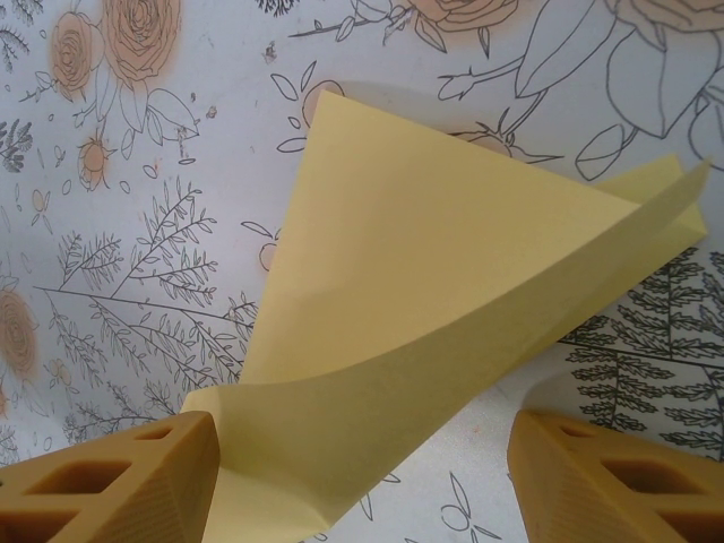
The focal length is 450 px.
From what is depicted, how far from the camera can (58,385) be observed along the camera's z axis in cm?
20.4

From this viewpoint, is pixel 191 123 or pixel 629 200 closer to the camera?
pixel 629 200

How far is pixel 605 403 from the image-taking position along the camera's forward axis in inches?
3.31

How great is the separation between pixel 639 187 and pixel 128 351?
171 mm

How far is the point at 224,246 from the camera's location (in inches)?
5.20

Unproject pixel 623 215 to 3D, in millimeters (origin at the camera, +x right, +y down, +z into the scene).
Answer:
(45, -9, 76)

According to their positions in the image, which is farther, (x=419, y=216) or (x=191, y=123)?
(x=191, y=123)

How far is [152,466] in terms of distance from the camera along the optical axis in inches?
2.71

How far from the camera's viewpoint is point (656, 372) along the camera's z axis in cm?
7.9

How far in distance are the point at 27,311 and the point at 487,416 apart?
217 millimetres

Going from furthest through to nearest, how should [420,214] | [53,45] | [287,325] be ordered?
[53,45] > [287,325] > [420,214]

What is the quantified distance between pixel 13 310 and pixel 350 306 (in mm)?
204

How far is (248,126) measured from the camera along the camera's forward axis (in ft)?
0.40

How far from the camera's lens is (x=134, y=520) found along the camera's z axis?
0.06 metres

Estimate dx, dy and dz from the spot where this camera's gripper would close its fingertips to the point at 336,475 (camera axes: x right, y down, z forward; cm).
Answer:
(-0.6, 1.0, 0.3)

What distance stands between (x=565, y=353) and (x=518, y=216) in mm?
28

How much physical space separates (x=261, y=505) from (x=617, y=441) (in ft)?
0.25

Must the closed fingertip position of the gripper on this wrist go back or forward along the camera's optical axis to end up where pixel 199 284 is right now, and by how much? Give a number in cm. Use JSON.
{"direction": "forward", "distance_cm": 4.7}

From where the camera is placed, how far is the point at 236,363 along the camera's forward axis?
0.449 feet

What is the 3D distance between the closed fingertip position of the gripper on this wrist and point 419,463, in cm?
2.3

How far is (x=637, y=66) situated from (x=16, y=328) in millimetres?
269

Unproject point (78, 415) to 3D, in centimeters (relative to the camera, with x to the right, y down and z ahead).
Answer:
(-12.7, 6.5, 19.8)

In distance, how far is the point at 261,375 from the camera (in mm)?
127

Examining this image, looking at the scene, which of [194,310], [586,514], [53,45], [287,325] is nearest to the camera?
[586,514]

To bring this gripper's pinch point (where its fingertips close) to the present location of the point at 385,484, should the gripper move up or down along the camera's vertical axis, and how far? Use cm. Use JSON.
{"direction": "down", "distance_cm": 2.1}

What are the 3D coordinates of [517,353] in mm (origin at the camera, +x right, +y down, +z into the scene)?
(30, 16, 87)

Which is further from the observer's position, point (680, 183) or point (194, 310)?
point (194, 310)
